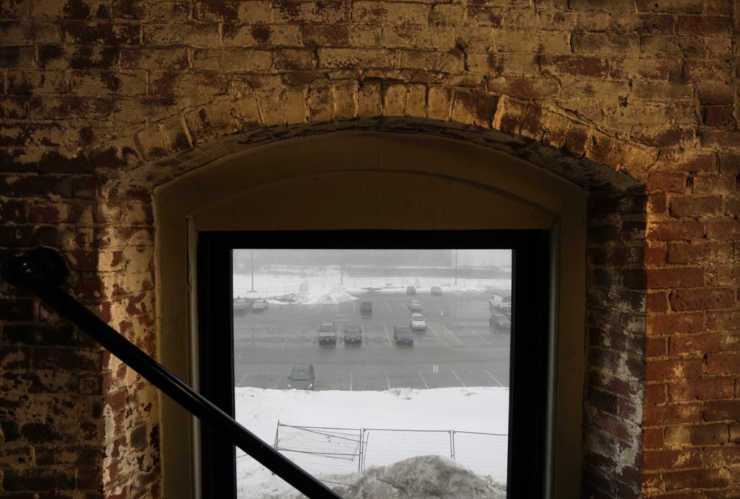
Looking through the camera, the red brick at pixel 697,434 is about 5.1ft away.
The longest visible dimension of the red brick at pixel 697,434 is 0.7ft.
Measured end to end, the brick arch at pixel 374,111 is approximately 5.3ft.
The distance separating the red brick at pixel 697,434 and the brick arch at pixel 374,111 is roughly 4.6ft.
